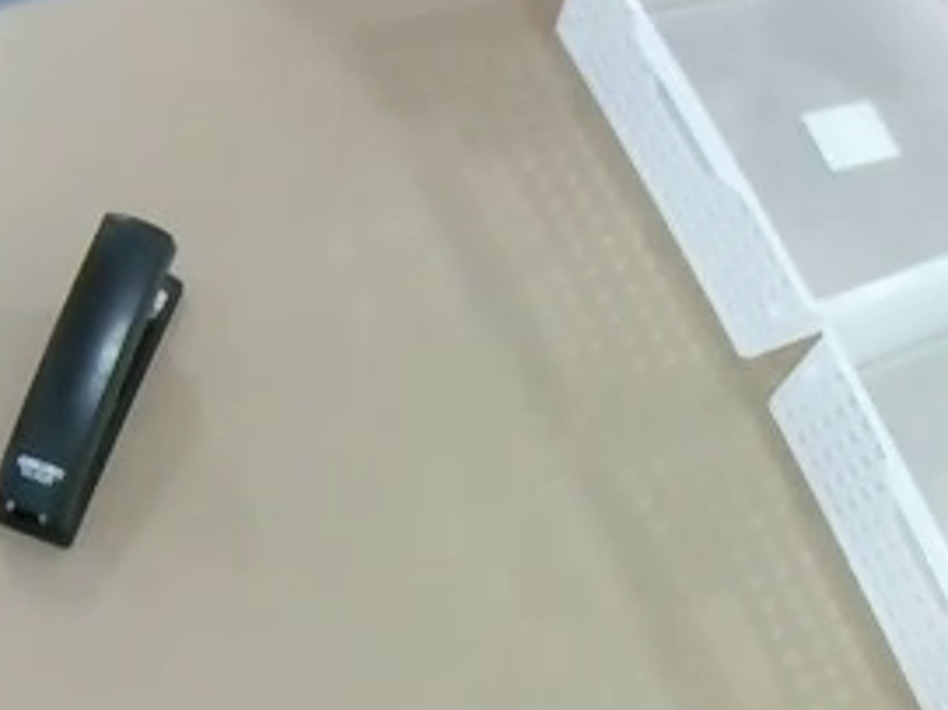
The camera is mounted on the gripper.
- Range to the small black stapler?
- Somewhere near 0.437 metres.
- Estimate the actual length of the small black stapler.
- Looks like 0.119 metres.
